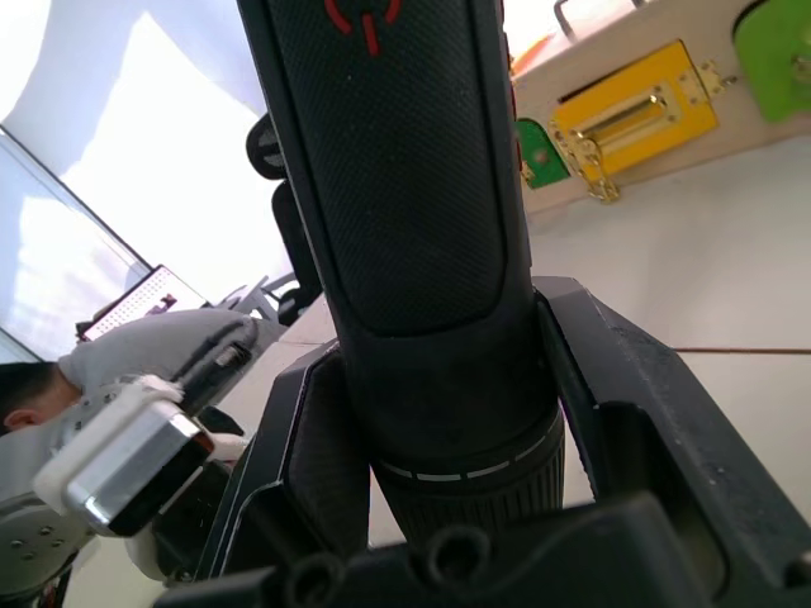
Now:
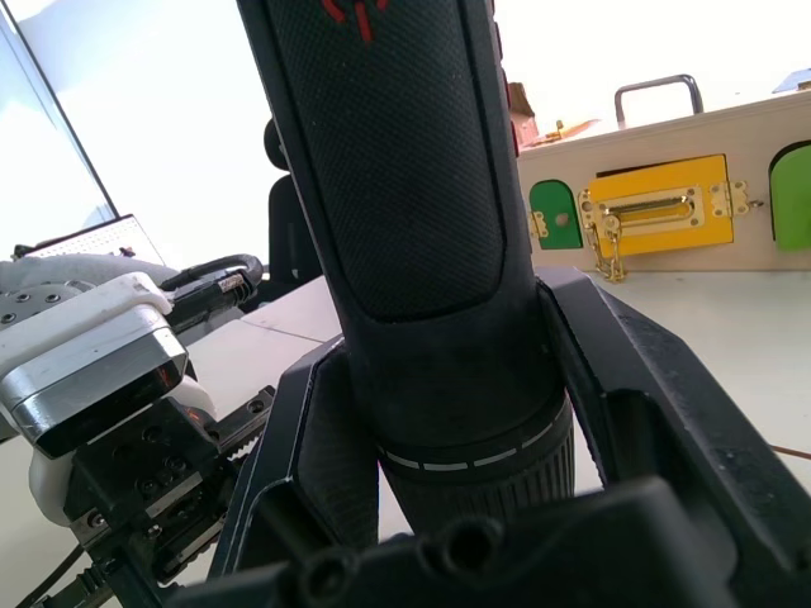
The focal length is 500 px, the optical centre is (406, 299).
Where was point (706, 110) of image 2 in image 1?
[647, 1]
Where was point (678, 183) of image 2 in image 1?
[642, 84]
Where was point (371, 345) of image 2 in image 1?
on the gripper
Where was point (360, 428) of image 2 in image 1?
on the gripper
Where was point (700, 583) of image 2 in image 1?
on the gripper
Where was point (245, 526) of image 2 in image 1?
on the gripper
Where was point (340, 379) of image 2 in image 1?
on the gripper
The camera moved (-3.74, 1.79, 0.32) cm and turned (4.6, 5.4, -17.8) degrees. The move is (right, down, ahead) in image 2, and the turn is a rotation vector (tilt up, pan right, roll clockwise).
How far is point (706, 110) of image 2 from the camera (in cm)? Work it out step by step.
Same point in image 1: (647, 1)
Lens distortion: small
Without the rotation = (647, 1) rotated by (-4.6, -5.4, 17.8) degrees = (651, 137)
Shift in x = 651 - 706 = -55 px
Pixels from centre = 651 - 406 = 245 px
Depth = (focal length * move right - pixels from centre * move ahead) / shift = (500 * (-3.74) - 245 * 0.32) / (-55) = (-1870 - 78.4) / (-55) = -1948.4 / (-55) = 35.4 cm
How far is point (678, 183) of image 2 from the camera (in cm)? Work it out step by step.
Same point in image 1: (642, 84)
Lens distortion: small
Without the rotation = (642, 84) rotated by (-4.6, -5.4, 17.8) degrees = (626, 206)
Shift in x = 626 - 678 = -52 px
Pixels from centre = 626 - 406 = 220 px
Depth = (focal length * move right - pixels from centre * move ahead) / shift = (500 * (-3.74) - 220 * 0.32) / (-52) = (-1870 - 70.4) / (-52) = -1940.4 / (-52) = 37.3 cm
